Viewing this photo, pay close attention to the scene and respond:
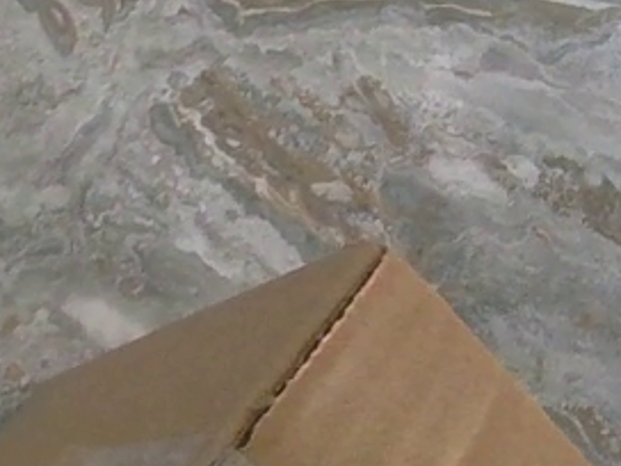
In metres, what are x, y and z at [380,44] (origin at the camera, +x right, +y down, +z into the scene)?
(0.026, -0.074, 0.354)

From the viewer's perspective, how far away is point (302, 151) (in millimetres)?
323

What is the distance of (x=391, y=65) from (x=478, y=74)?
44 millimetres

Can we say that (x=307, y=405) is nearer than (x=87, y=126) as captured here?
Yes

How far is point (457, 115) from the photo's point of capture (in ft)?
1.20

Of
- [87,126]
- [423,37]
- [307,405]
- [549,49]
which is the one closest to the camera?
[307,405]

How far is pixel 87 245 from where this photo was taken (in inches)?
10.76

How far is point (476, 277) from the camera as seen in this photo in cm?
35.0

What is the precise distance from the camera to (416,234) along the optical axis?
13.41 inches

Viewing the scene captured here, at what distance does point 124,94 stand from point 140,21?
2.8cm

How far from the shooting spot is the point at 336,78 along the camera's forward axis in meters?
0.34

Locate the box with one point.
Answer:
(382,430)

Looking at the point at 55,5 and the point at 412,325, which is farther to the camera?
the point at 55,5

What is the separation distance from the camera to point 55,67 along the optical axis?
0.925 feet

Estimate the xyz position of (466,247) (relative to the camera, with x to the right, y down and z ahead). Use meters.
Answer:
(0.059, 0.006, 0.351)

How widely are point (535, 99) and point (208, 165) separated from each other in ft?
0.52

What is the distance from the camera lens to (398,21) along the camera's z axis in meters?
0.36

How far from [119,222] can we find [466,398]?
169mm
